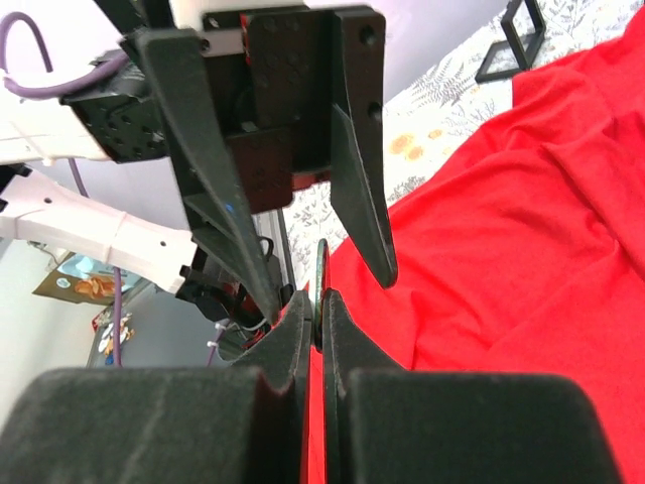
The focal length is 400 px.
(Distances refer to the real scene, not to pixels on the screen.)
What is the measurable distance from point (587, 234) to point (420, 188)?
20.0 cm

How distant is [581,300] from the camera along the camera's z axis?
31.2 centimetres

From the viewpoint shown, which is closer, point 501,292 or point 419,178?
point 501,292

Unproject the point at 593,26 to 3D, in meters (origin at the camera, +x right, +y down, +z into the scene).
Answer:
(0.321, -0.261, 0.466)

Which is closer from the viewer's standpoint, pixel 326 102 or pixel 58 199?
pixel 326 102

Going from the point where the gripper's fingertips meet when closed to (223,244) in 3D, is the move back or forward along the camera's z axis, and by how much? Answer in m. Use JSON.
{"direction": "forward", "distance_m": 0.048}

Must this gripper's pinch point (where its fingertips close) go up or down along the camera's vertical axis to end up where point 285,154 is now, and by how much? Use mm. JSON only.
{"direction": "up", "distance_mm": 66}

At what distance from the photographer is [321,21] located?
16.9 cm

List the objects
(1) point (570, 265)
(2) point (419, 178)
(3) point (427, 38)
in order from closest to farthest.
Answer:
(1) point (570, 265)
(2) point (419, 178)
(3) point (427, 38)

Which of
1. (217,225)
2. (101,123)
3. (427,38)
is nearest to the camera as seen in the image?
(217,225)

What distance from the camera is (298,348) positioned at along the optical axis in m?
0.089

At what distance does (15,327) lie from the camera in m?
2.007

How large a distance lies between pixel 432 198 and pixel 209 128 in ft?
1.147

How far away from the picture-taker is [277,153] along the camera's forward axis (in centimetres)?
19.9

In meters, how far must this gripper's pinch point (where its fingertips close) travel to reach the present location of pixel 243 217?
0.046

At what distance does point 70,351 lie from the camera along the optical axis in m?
2.154

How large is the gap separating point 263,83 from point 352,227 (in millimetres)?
79

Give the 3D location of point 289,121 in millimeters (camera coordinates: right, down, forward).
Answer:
(-16, -61, 192)

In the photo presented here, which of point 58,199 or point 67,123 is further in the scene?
point 58,199

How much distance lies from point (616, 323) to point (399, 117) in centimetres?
42.6

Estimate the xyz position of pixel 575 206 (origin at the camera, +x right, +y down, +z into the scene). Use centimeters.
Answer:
(22.9, -3.6, 35.4)

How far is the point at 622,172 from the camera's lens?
13.26 inches

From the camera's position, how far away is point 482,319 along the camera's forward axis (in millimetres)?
353

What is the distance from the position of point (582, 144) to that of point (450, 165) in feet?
0.465

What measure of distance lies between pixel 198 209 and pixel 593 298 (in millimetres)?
303

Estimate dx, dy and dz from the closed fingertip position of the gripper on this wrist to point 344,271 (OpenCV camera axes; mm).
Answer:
(28, 12, 347)

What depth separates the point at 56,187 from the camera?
41.8 centimetres
